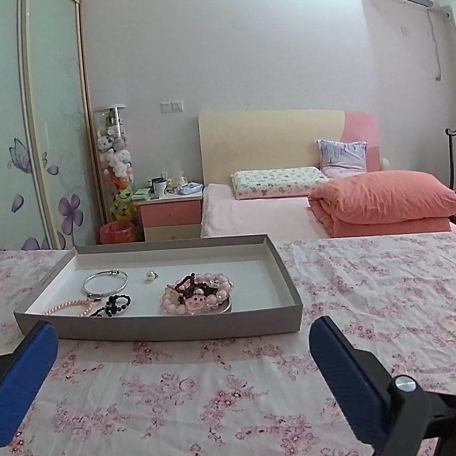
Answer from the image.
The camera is 21 centimeters above the table.
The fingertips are 13 centimeters off the table.
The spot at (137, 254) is 2 centimeters above the table.
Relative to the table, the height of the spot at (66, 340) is 0 centimeters.
